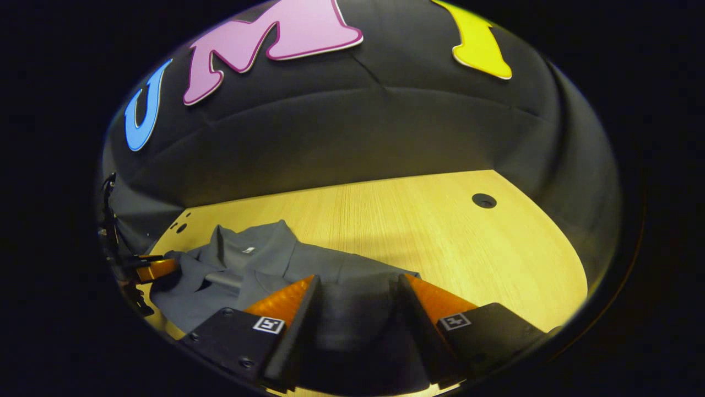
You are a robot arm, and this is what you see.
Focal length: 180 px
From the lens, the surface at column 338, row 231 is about 28.6 centimeters away.
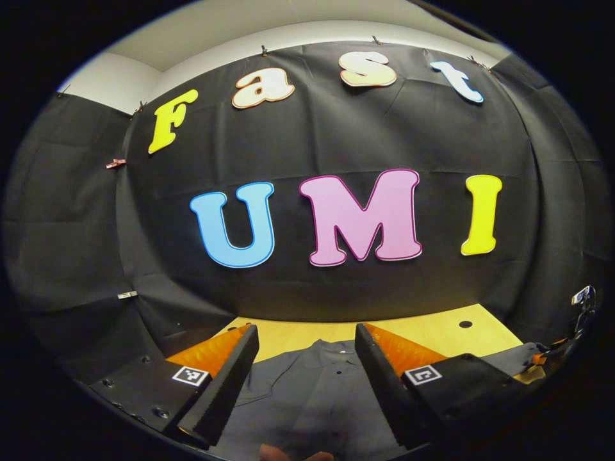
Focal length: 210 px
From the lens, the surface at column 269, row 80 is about 55.4 centimeters away.
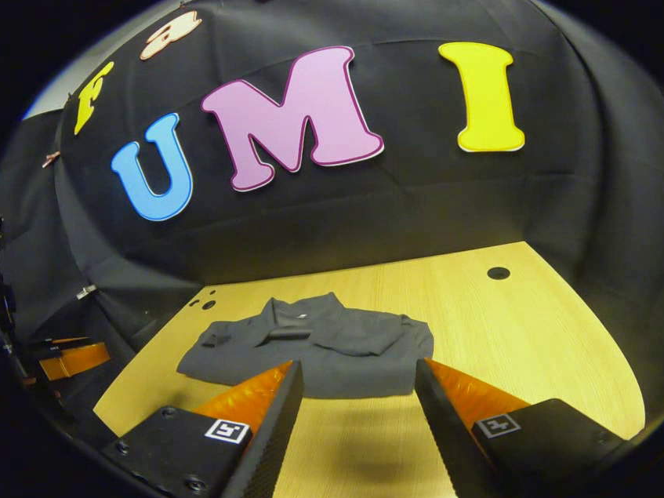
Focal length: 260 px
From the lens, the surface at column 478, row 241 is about 57.6 centimeters away.
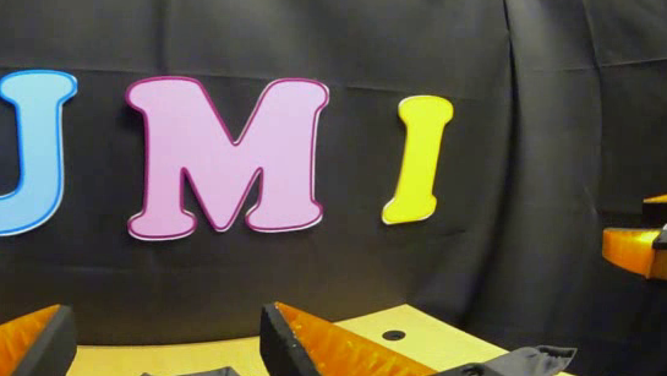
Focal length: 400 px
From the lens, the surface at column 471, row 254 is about 104.5 centimeters away.
